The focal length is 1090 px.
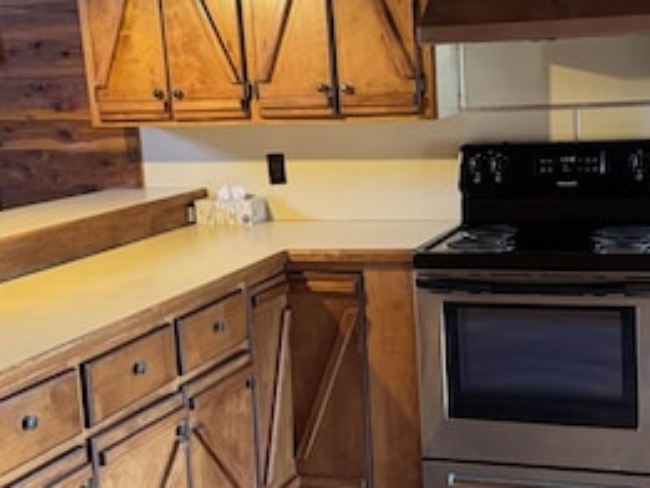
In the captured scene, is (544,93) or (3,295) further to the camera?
(544,93)

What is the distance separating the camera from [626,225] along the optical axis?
11.5ft

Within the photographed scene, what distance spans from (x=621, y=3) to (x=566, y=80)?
0.48 meters

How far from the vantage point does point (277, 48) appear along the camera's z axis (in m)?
3.67

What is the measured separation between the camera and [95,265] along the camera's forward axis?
11.0 ft

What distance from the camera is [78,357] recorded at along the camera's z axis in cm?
246

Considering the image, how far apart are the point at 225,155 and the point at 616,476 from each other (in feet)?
6.17

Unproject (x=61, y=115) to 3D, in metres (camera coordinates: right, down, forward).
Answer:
(-1.01, -0.49, 4.30)

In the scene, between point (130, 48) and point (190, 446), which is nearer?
point (190, 446)

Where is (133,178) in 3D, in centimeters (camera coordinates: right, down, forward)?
(-73, -25, 429)

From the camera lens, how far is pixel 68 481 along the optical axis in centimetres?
244

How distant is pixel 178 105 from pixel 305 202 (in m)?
0.59

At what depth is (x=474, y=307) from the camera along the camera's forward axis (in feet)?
10.7

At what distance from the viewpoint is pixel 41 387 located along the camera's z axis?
2.35m

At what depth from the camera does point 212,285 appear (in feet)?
9.97

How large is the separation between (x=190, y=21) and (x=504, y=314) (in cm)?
149

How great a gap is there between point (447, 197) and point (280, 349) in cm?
85

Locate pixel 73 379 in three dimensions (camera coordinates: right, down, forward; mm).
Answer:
(-549, 299, 2451)

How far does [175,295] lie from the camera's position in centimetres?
286

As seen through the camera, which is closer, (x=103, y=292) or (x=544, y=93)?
(x=103, y=292)

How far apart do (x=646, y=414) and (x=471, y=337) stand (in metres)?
0.56
